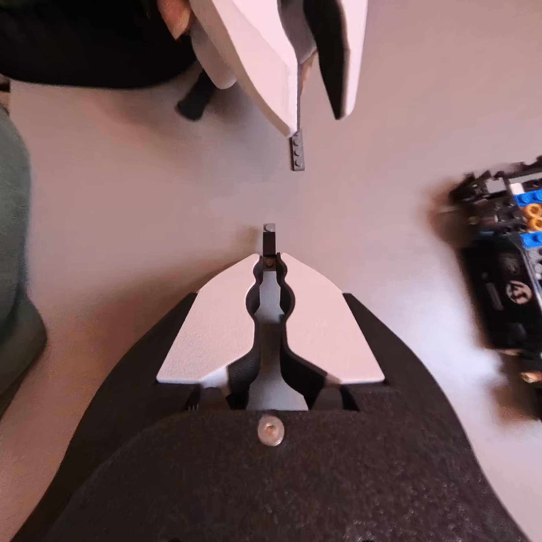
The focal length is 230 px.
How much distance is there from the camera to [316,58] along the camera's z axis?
7.08 inches

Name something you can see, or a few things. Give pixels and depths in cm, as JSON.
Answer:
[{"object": "thin grey studded plate", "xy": [297, 152], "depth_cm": 16.6}]

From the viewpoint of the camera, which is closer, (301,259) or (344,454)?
(344,454)

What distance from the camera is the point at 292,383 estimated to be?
0.246ft

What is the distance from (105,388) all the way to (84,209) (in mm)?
165

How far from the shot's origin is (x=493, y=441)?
0.14 metres

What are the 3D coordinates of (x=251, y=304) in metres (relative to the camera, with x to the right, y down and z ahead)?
(-0.009, 0.015, 0.098)

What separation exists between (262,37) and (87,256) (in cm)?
17.2

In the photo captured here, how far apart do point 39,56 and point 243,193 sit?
0.622ft

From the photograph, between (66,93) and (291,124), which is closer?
(291,124)

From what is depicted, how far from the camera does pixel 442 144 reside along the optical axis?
0.17 m

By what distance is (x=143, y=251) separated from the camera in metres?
0.16

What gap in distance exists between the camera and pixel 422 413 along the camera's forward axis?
0.06 m

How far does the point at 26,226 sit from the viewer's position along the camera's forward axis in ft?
0.56

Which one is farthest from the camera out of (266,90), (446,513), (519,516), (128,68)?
(128,68)

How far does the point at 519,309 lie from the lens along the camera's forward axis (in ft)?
0.42

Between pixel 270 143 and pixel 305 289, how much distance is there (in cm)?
12.9

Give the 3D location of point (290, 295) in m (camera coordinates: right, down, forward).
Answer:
(0.008, 0.010, 0.096)
